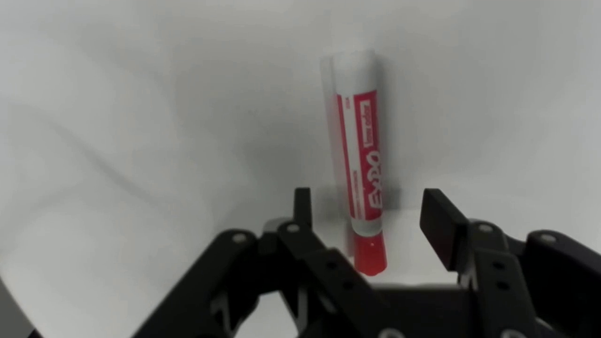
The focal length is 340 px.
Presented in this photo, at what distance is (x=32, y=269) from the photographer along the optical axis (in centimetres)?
20.1

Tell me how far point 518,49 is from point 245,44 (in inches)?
5.45

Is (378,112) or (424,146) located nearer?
(378,112)

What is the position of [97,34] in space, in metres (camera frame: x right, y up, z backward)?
(-0.093, 0.061, -0.156)

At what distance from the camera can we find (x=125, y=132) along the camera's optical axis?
17.5cm

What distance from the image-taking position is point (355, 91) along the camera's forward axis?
16.1cm

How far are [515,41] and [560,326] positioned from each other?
5.32 inches

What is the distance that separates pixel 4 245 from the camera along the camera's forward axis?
0.194 m

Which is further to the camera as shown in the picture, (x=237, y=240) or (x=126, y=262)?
(x=126, y=262)

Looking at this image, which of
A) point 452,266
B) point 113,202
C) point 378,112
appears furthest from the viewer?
point 113,202

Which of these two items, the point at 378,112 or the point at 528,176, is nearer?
the point at 378,112

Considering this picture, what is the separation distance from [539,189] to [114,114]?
0.801ft

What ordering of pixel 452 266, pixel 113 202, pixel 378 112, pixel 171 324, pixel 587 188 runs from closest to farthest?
pixel 171 324
pixel 452 266
pixel 378 112
pixel 113 202
pixel 587 188

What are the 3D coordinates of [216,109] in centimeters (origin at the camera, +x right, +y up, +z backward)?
(-4.4, 3.1, -17.4)

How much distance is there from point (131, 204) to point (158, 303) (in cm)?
7.2

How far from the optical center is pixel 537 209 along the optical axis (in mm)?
216

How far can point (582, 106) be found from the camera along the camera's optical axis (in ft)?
0.631

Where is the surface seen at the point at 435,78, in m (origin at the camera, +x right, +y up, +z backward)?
(0.068, 0.048, -0.178)

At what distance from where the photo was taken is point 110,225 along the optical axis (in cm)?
19.4

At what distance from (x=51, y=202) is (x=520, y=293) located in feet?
0.705

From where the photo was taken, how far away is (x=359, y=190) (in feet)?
0.577

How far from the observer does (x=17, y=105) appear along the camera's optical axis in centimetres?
16.5

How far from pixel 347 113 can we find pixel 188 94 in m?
0.079
